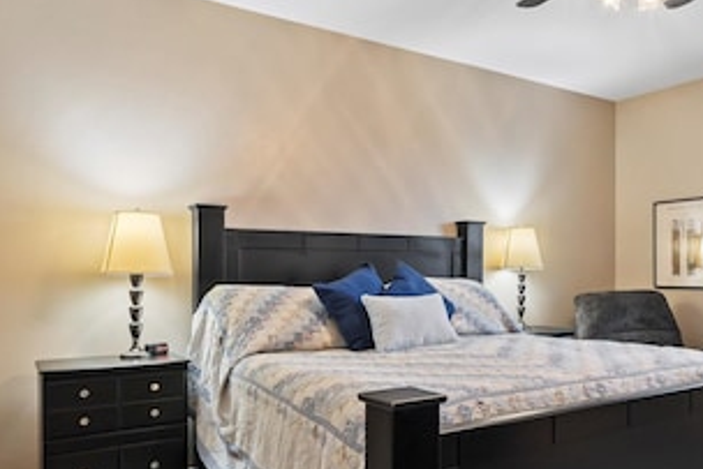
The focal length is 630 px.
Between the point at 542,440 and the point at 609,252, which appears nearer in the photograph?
the point at 542,440

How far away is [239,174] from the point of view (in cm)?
389

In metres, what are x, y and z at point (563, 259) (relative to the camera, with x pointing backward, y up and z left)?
(-5.15, -0.22, -1.84)

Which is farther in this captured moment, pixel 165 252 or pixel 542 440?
pixel 165 252

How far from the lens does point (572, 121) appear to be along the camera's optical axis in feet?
17.2

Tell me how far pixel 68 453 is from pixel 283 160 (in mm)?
1975

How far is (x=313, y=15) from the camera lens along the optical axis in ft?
13.0

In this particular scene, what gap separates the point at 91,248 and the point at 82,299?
0.27 meters

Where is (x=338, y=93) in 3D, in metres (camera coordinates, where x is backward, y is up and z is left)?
(-4.21, 0.91, 0.05)

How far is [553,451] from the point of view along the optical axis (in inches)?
75.3

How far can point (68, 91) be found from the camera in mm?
3512

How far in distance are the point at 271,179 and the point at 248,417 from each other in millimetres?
1738

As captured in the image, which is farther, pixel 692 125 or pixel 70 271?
pixel 692 125

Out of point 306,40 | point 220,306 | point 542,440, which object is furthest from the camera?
point 306,40

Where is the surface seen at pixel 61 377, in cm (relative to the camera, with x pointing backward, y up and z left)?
(-294, -64, 124)

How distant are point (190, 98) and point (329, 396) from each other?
2.33 meters

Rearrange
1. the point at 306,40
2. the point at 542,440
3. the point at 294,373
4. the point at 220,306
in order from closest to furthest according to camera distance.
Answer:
1. the point at 542,440
2. the point at 294,373
3. the point at 220,306
4. the point at 306,40

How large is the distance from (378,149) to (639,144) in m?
2.55

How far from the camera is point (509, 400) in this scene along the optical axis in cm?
191

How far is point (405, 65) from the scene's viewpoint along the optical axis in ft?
14.7

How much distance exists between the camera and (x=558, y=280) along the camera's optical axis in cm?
512

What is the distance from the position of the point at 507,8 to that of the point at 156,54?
201 centimetres

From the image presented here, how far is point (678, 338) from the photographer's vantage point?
4.44m
